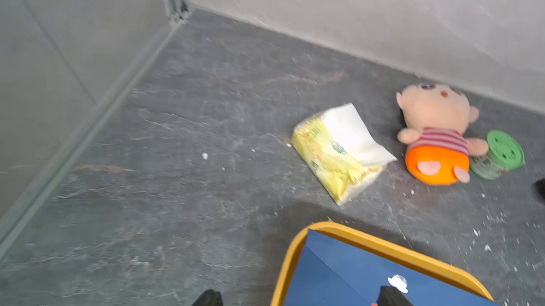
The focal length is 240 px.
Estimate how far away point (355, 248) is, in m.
0.261
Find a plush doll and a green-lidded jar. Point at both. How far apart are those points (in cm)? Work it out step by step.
Plush doll: at (438, 113), depth ≈ 38.3 cm
Green-lidded jar: at (503, 158), depth ≈ 40.1 cm
Offset across the image ≈ 13.6 cm
Depth offset = 40.1 - 38.3 = 1.8 cm
Total distance = sqrt(offset across the image^2 + depth offset^2) = sqrt(13.6^2 + 1.8^2) = 13.7 cm
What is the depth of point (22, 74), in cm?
30.3
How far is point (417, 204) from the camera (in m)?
0.385
